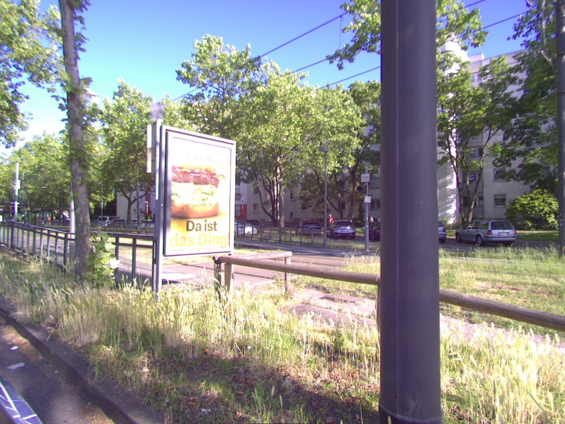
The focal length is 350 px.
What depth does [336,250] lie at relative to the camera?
15.8 m

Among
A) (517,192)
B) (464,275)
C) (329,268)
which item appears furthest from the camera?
(517,192)

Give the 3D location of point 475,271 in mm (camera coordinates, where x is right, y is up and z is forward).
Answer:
(4877, -1474, 8954)

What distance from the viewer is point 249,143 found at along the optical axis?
3035cm

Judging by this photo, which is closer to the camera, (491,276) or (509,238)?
(491,276)

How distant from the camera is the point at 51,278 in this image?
777 cm

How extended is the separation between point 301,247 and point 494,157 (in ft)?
83.0

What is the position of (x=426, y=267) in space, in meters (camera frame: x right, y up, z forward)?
(3.96, -1.49, 9.76)

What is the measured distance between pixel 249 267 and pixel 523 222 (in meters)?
37.1

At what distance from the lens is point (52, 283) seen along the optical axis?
7.18m

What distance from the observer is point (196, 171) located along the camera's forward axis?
578 centimetres

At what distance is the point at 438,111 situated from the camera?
6.29 ft

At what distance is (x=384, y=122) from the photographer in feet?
6.78

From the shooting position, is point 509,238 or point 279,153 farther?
point 279,153

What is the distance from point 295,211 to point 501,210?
87.5 ft

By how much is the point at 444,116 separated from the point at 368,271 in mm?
7242

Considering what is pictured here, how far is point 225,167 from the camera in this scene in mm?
6180

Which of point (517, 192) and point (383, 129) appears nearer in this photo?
point (383, 129)

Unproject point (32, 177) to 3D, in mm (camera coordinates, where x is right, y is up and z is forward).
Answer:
(-33743, 4557, 47242)

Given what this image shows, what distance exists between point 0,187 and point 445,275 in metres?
75.5

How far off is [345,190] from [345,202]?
1.65m

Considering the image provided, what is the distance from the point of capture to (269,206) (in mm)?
51423

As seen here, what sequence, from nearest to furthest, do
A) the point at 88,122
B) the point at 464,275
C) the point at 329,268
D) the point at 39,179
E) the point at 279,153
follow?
1. the point at 88,122
2. the point at 464,275
3. the point at 329,268
4. the point at 279,153
5. the point at 39,179
